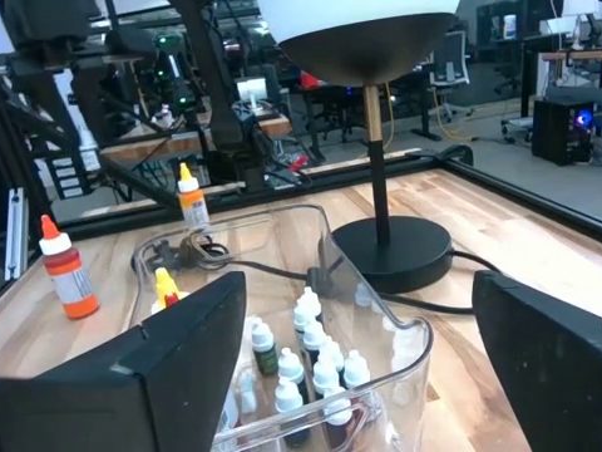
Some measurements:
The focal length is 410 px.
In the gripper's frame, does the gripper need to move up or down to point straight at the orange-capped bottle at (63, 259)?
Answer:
Down.
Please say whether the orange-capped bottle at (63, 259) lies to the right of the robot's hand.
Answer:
No.
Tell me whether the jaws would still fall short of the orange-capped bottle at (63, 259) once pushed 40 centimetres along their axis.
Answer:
No.
